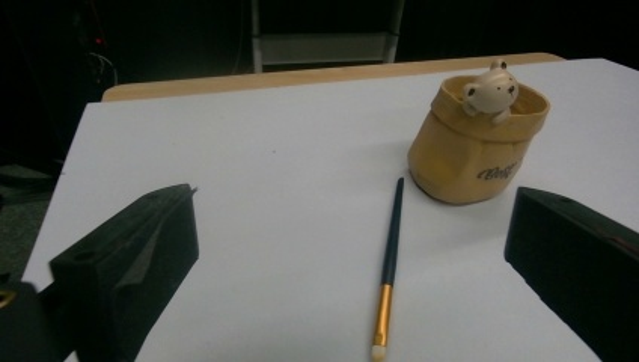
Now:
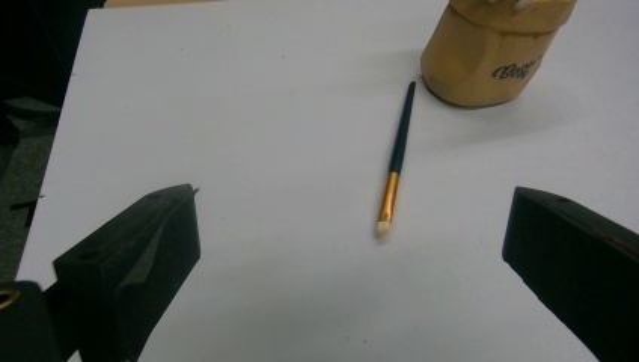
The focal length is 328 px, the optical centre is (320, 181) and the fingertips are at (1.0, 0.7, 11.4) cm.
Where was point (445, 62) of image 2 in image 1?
[431, 162]
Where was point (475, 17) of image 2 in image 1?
[457, 126]
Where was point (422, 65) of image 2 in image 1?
[410, 161]
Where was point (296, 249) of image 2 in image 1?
out of view
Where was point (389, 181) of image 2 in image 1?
[382, 295]
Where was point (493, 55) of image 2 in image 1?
[477, 160]
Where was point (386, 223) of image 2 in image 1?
[381, 349]
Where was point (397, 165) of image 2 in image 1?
[389, 275]
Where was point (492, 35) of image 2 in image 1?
[474, 143]
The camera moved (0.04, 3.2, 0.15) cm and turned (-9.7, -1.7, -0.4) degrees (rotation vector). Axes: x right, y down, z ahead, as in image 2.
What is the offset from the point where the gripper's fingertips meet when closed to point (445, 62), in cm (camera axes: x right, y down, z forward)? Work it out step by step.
Match in image 1: (431, 162)
Lens distortion: small
Corrected for the turn = (431, 162) rotated by (9.7, 1.7, 0.4) degrees = (445, 106)
Shift in y = 106 - 62 = 44 px
Pixels from centre = 106 - 181 = -75 px
Depth = (focal length * move down - pixels from centre * move ahead) / shift = (328 * 3.2 - (-75) * 0.15) / 44 = (1049.6 - (-11.25)) / 44 = 1060.85 / 44 = 24.1 cm
Right of the camera = (x - centre x) * depth / focal length = (445 - 320) * 24.1 / 328 = 9.2 cm
Down from the camera = (y - centre y) * depth / focal length = (62 - 181) * 24.1 / 328 = -8.7 cm
From the fingertips = (right, down, depth) - fingertips = (9.2, -8.7, 24.1) - (1.0, 0.7, 11.4) = (8.2, -9.4, 12.7) cm
Would closing now pinch that exact spot? no
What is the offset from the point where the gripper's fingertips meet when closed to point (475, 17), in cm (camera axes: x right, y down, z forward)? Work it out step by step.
Match in image 1: (457, 126)
Lens distortion: small
Corrected for the turn = (457, 126) rotated by (9.7, 1.7, 0.4) degrees = (476, 67)
Shift in y = 67 - 17 = 50 px
Pixels from centre = 67 - 181 = -114 px
Depth = (focal length * move down - pixels from centre * move ahead) / shift = (328 * 3.2 - (-114) * 0.15) / 50 = (1049.6 - (-17.1)) / 50 = 1066.7 / 50 = 21.3 cm
Right of the camera = (x - centre x) * depth / focal length = (475 - 320) * 21.3 / 328 = 10.1 cm
Down from the camera = (y - centre y) * depth / focal length = (17 - 181) * 21.3 / 328 = -10.7 cm
From the fingertips = (right, down, depth) - fingertips = (10.1, -10.7, 21.3) - (1.0, 0.7, 11.4) = (9.1, -11.4, 9.9) cm
Would closing now pinch that exact spot? no
